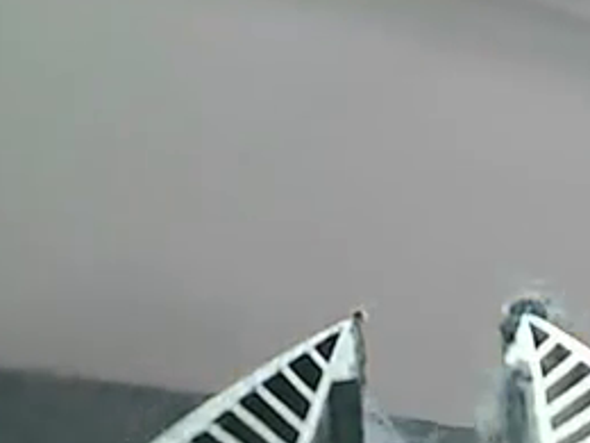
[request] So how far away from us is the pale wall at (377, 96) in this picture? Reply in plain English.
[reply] It's 41.4 centimeters away.
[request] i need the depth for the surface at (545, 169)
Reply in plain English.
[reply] Approximately 44.2 centimeters.
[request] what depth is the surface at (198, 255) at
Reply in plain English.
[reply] The depth is 45.5 centimeters.
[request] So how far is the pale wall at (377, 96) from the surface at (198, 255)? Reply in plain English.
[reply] It comes to 10.8 centimeters.
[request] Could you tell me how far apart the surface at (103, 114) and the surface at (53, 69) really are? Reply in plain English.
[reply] Estimated: 2.6 centimeters.
